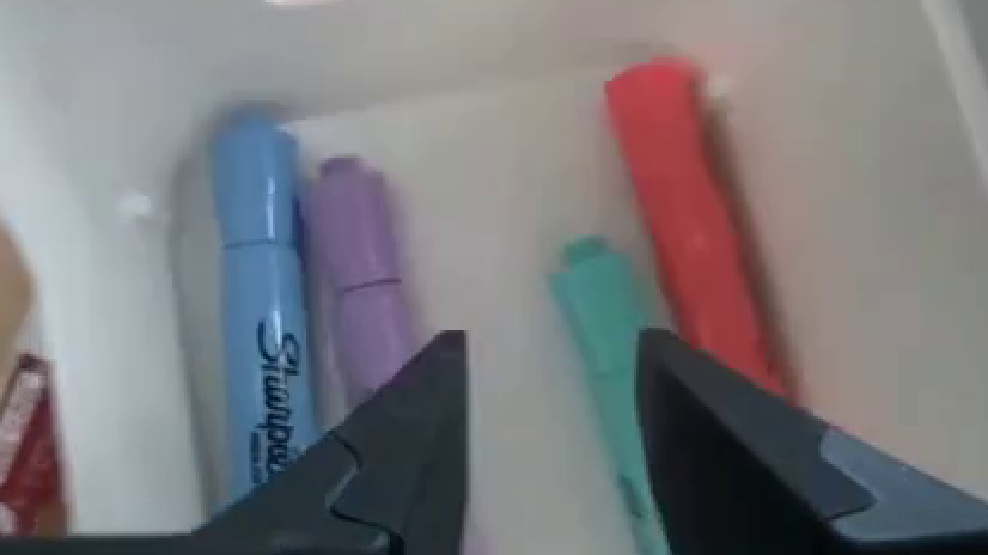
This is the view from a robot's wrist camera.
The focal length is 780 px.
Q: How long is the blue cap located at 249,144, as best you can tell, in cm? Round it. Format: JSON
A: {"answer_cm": 3}
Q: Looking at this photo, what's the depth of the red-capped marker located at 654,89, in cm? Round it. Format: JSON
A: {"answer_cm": 16}
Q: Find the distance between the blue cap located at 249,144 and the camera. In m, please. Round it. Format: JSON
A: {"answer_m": 0.16}
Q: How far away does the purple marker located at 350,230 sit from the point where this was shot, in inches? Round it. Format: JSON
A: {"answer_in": 6}
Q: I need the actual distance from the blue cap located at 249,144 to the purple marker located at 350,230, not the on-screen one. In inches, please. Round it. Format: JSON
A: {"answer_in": 1}
